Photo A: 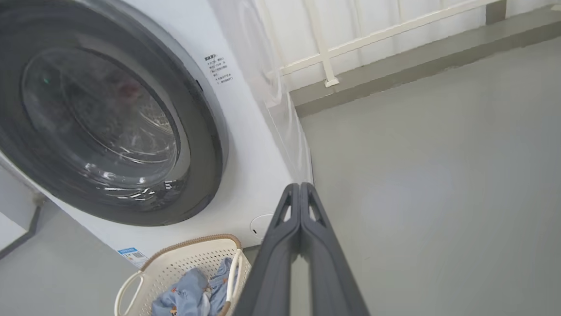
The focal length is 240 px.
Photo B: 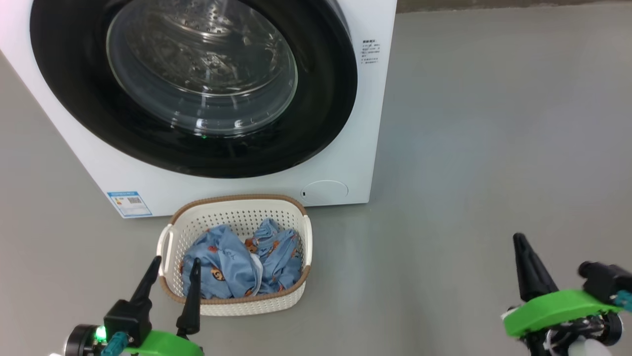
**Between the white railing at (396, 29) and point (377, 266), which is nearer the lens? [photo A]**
Point (377, 266) is in front.

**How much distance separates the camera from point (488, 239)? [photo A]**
It's 17.9 inches away.

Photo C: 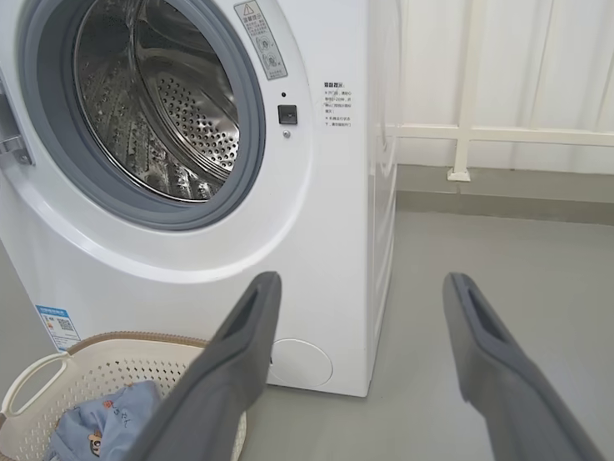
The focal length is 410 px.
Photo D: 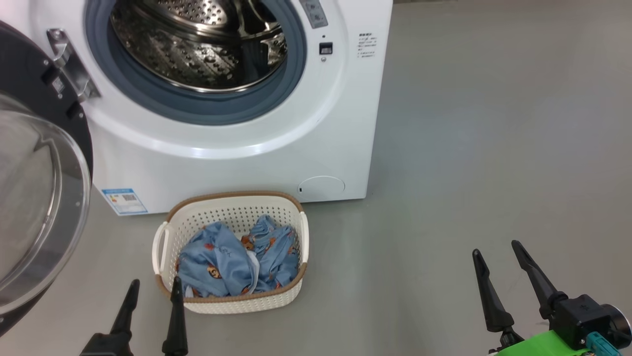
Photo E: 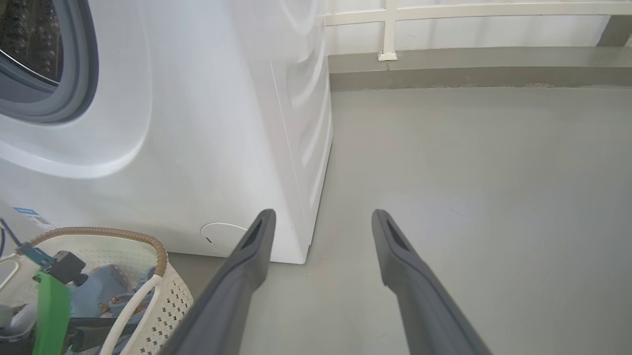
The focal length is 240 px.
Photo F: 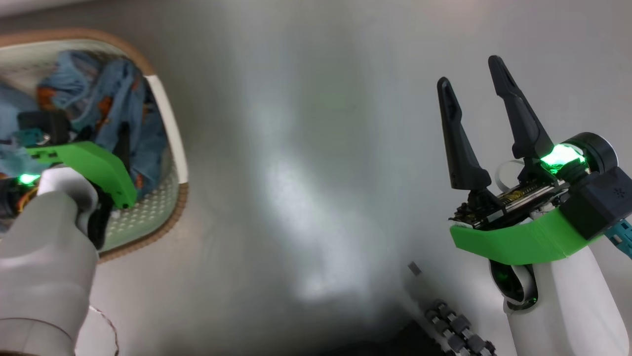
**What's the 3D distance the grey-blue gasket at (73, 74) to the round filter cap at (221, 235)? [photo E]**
roughly 9.9 inches

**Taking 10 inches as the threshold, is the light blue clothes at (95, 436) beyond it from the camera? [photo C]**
yep

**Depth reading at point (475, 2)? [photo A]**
Somewhere near 39.1 inches.

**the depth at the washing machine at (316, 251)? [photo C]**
Close to 20.5 inches.

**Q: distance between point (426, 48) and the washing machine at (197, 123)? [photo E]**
They're about 42.9 inches apart.

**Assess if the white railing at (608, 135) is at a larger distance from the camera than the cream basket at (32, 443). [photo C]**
yep

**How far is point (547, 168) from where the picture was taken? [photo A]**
I'd estimate 19.9 inches.

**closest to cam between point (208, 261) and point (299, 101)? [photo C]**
The nearer one is point (299, 101).

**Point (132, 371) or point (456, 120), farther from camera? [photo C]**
Point (456, 120), I'd say.

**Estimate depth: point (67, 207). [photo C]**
24.4 inches.

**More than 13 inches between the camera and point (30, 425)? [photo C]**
yep

